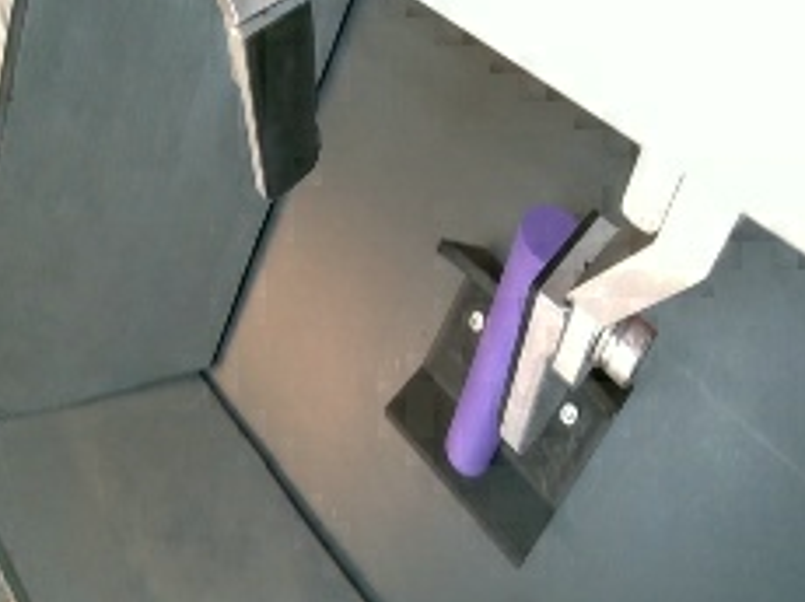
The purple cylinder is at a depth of 33.5 cm.
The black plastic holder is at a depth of 36.3 cm.
